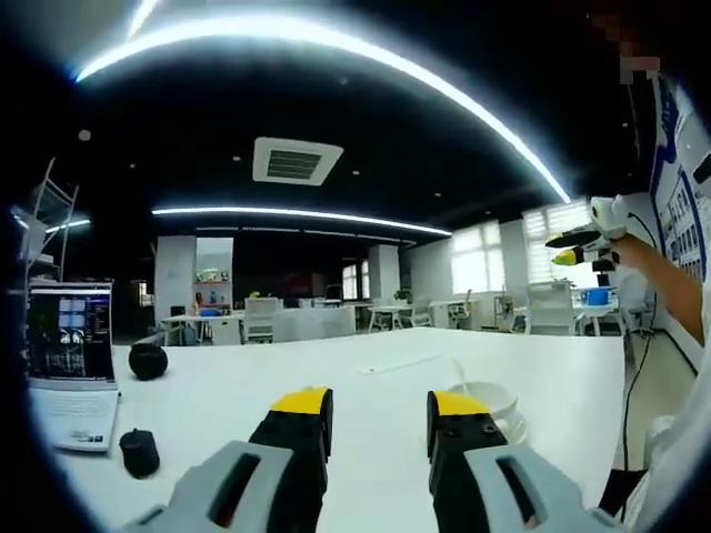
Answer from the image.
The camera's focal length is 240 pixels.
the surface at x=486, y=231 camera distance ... 466.0 cm
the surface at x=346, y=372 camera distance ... 61.6 cm
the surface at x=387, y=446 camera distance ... 26.4 cm
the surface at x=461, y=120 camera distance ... 182.1 cm
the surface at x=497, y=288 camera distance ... 447.2 cm
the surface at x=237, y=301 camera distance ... 453.2 cm
